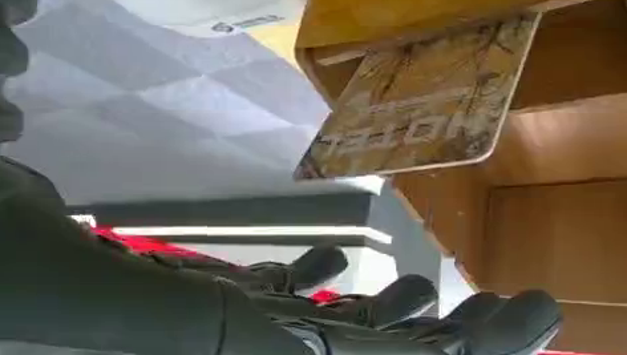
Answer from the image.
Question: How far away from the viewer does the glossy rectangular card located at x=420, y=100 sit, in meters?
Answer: Estimated at 0.135m.

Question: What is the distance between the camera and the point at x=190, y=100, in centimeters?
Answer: Approximately 262.4cm.

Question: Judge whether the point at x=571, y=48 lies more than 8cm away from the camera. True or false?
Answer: true

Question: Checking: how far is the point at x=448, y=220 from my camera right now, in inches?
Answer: The depth is 9.4in.

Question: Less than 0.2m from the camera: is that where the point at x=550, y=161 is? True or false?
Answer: false

